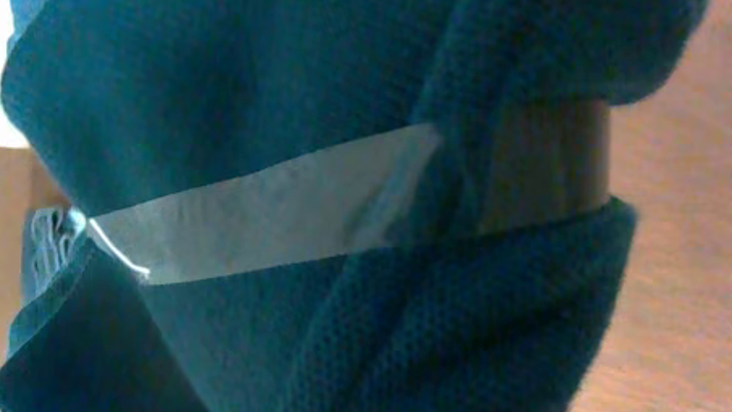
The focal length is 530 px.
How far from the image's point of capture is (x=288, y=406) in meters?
0.071

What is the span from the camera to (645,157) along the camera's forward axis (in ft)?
1.046

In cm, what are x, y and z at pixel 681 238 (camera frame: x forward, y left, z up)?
(30.4, -17.1, -1.8)

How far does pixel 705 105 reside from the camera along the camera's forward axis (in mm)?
304

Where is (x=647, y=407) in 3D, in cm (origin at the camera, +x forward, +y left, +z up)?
(30.5, -15.7, -11.3)

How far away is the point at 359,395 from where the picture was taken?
6.9 centimetres

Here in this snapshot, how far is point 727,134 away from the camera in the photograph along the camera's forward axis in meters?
0.296

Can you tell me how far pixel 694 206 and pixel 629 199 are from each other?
0.032 meters

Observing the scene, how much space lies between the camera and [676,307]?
0.302 metres

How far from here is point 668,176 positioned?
1.020 ft

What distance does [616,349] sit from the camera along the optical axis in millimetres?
318

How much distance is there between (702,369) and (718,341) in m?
0.017

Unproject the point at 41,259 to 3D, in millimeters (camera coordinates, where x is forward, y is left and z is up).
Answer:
(813, 539, -88)

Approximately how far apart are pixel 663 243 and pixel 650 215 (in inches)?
0.66

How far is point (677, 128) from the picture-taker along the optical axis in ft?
1.020
